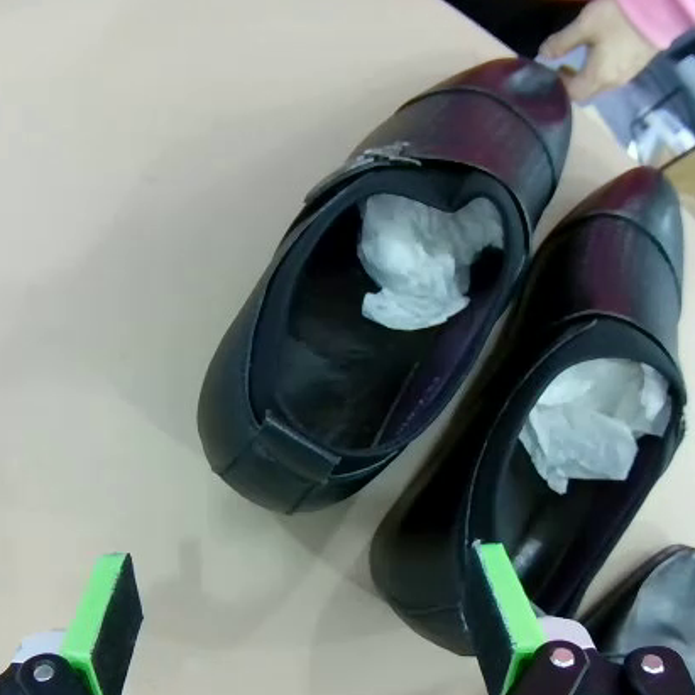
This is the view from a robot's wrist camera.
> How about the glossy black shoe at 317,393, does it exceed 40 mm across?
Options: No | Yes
Yes
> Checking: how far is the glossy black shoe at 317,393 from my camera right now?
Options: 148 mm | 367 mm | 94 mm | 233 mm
233 mm
